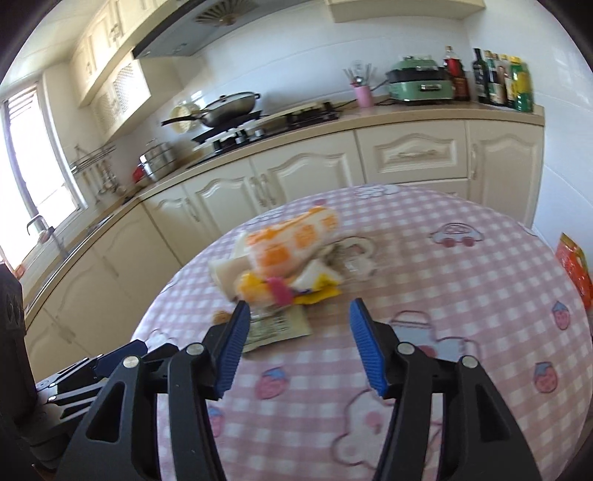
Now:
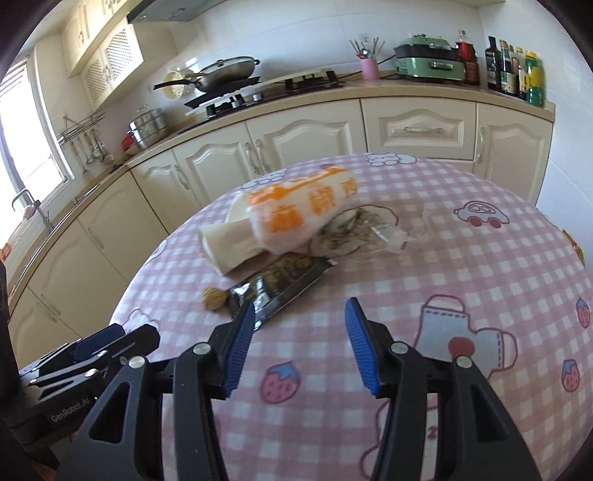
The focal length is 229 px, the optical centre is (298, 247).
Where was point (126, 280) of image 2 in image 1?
[141, 306]
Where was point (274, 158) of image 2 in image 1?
[279, 192]
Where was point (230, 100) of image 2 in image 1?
[234, 135]
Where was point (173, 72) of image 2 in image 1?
[179, 106]
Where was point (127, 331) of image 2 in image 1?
[149, 347]
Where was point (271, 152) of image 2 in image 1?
[276, 186]
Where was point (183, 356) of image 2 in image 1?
on the gripper
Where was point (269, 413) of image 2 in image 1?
[262, 406]
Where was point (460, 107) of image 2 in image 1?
[451, 126]
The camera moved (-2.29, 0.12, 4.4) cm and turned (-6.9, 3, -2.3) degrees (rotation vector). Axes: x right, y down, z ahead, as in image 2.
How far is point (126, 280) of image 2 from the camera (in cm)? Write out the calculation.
In image 1: (141, 306)
Lens distortion: too large to triangulate
Depth: about 99.1 cm
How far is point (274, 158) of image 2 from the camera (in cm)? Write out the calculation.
In image 1: (279, 192)
Lens distortion: small
Corrected for the turn = (279, 192) rotated by (6.9, -3, 2.3) degrees = (269, 160)
Disparity in x = 269 - 274 = -5 px, too small to triangulate
Depth: about 80.9 cm
